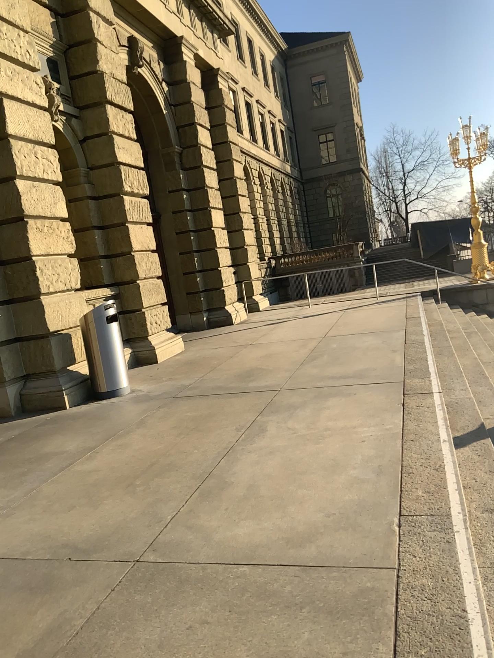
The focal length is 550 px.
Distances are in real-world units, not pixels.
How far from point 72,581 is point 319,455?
193 centimetres

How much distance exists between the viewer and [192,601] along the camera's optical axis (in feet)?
8.28

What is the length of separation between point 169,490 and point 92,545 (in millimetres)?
726

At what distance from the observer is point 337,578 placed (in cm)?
254

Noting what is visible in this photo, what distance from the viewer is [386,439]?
4184 millimetres

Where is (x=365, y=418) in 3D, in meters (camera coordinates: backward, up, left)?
(-4.70, -0.84, -1.03)

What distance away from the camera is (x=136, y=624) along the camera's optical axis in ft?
7.92

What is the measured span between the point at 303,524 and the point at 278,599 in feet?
2.15

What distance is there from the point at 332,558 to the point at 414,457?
1.27 metres

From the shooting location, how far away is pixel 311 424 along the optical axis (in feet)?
15.6

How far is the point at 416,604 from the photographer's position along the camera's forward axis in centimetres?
229

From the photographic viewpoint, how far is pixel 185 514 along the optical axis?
340 cm

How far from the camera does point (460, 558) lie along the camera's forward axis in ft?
8.39

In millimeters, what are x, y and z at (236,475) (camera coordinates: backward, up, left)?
(-3877, -1093, 65)

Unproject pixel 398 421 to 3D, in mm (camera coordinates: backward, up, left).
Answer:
(-4512, -826, -1265)

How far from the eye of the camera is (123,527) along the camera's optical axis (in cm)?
335
